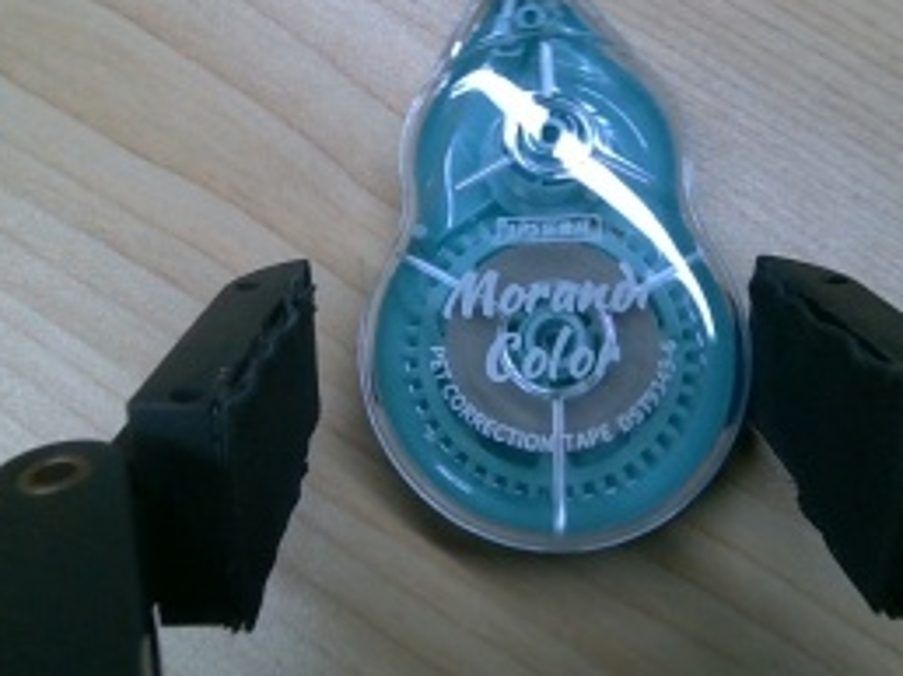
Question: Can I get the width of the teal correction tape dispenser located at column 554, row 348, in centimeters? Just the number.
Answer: 3.8

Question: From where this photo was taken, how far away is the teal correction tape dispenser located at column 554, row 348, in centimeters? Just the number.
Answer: 9.4

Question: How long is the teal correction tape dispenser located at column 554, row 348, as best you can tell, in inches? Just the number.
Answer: 2.6

